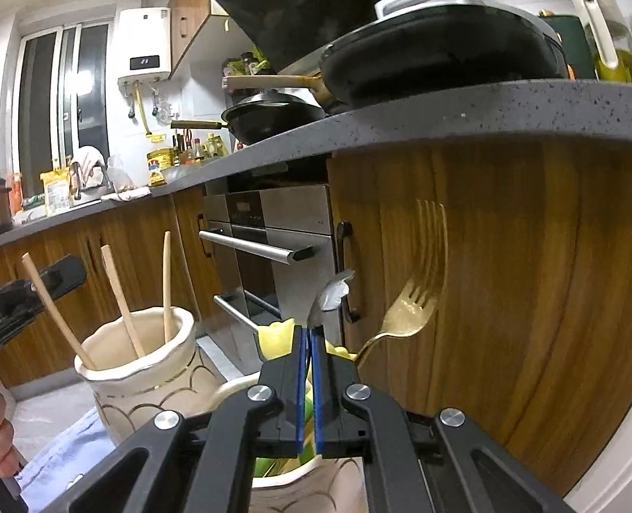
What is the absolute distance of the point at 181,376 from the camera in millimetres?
135

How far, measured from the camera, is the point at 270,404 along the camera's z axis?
0.075 meters

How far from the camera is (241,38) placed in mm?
1168

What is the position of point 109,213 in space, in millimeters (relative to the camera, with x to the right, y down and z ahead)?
(-880, -192, 1034)

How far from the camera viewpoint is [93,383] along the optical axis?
4.23 inches

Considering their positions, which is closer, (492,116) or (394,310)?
(394,310)

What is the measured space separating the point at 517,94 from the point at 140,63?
190.9cm

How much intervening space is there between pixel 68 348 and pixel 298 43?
5.462ft

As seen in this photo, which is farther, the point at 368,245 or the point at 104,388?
the point at 368,245

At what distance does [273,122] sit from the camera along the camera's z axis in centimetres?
91.2

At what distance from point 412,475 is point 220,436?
0.046 metres

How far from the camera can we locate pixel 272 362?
3.83 inches

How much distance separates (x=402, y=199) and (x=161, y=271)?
1224 millimetres

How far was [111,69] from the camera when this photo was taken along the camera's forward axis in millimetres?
1306

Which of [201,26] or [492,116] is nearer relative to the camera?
[492,116]

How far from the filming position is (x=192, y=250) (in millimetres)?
1138

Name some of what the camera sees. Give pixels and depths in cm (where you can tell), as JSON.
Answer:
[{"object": "gold fork", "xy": [410, 304], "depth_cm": 12.0}, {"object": "silver spoon", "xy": [331, 295], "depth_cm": 12.6}, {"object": "blue cloth", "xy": [59, 453]}]

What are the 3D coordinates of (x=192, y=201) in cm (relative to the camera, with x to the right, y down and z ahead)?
(-43.6, -19.5, 97.0)
